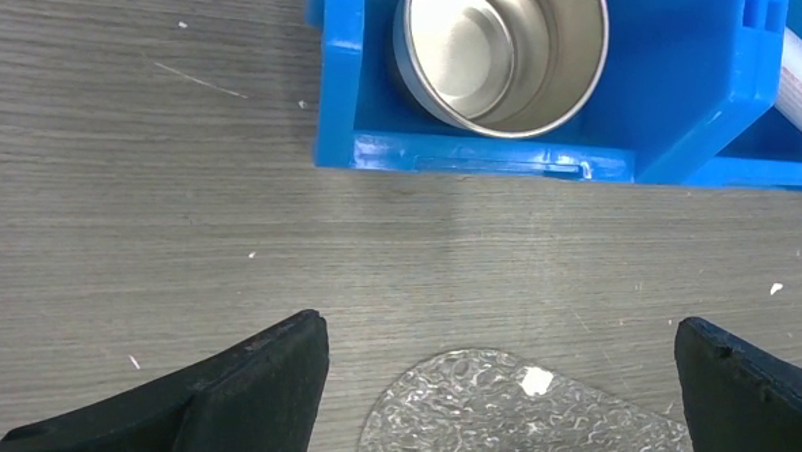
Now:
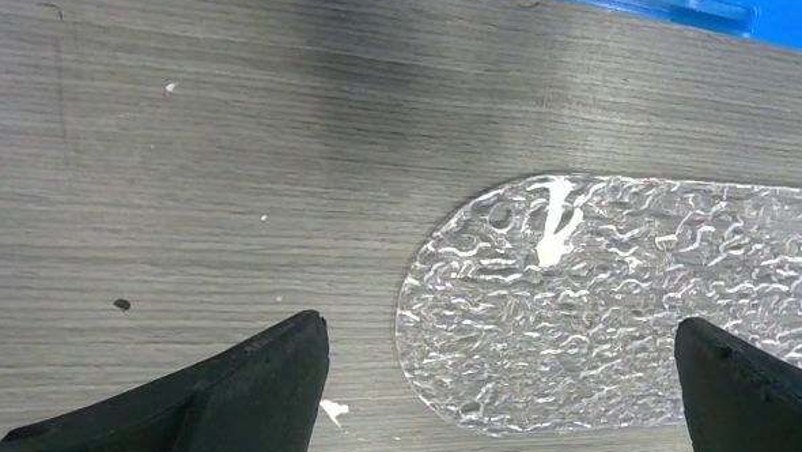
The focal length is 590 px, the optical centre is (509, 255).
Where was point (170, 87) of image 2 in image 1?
[251, 255]
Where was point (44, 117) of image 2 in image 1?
[176, 283]
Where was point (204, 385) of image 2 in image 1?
on the gripper
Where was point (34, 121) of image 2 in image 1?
[170, 286]
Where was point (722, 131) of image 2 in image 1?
[601, 236]
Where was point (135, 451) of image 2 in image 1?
on the gripper
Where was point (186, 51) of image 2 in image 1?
[262, 232]
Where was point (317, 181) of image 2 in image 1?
[342, 303]
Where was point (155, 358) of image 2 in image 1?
hidden
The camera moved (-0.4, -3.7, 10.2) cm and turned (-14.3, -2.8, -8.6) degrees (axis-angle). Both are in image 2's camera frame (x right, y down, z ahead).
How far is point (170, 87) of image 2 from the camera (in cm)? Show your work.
Same point in image 1: (251, 255)
Lens distortion: small
Without the rotation = (251, 255) rotated by (14.3, 2.8, 8.6) degrees = (289, 69)
Parallax in x = 289 − 170 = 119 px
Pixels from centre = 289 − 509 = -220 px
Depth = (focal length × move right − pixels from centre × move ahead) / parallax = (590 × (-0.4) − (-220) × 10.2) / 119 = (-236 − (-2244)) / 119 = 2008 / 119 = 16.9 cm
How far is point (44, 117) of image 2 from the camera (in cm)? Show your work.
Same point in image 1: (176, 283)
Lens distortion: small
Without the rotation = (176, 283) rotated by (14.3, 2.8, 8.6) degrees = (214, 87)
Parallax in x = 214 − 44 = 170 px
Pixels from centre = 214 − 509 = -295 px
Depth = (focal length × move right − pixels from centre × move ahead) / parallax = (590 × (-0.4) − (-295) × 10.2) / 170 = (-236 − (-3009)) / 170 = 2773 / 170 = 16.3 cm
